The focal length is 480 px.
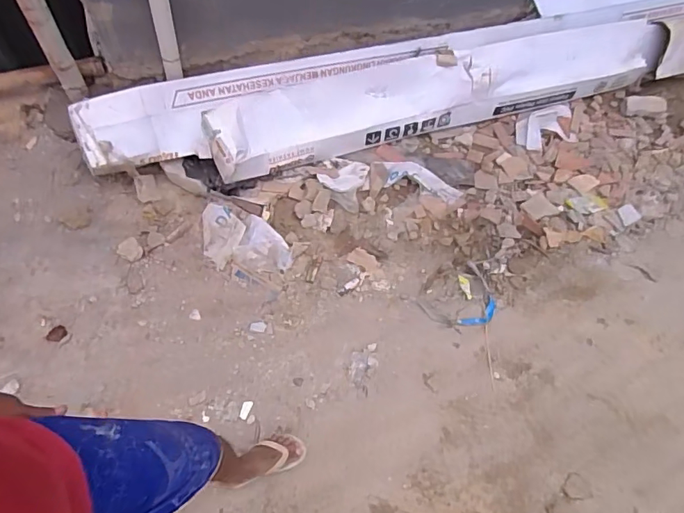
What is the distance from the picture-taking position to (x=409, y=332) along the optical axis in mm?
1617

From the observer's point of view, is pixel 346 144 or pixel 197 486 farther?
pixel 346 144

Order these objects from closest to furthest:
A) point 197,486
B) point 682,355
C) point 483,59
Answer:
point 197,486 → point 682,355 → point 483,59

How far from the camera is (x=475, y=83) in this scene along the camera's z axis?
6.436 feet

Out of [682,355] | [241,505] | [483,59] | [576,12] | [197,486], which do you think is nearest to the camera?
[197,486]

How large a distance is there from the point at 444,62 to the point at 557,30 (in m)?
0.638

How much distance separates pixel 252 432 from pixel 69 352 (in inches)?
24.51

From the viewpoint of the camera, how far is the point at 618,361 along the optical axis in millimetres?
1645

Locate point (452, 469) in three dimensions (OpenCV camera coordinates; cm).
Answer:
(33.4, 64.2, 143.8)

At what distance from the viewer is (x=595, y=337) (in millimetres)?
1679

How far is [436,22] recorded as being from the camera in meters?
2.171

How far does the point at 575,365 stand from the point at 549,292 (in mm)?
269

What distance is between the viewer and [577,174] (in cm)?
202.0

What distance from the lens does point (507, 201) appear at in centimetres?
194.7

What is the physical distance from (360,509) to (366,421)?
9.57 inches

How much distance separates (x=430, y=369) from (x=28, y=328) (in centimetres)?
128.6

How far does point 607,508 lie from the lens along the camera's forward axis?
55.99 inches

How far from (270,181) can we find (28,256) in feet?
2.778

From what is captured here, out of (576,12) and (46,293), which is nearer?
(46,293)

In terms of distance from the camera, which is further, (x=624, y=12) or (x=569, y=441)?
(x=624, y=12)

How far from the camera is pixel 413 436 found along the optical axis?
1.476 m

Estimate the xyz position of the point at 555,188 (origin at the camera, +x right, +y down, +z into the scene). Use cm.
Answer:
(88.5, -28.4, 198.1)

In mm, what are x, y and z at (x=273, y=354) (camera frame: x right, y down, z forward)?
(-224, 319, 1559)
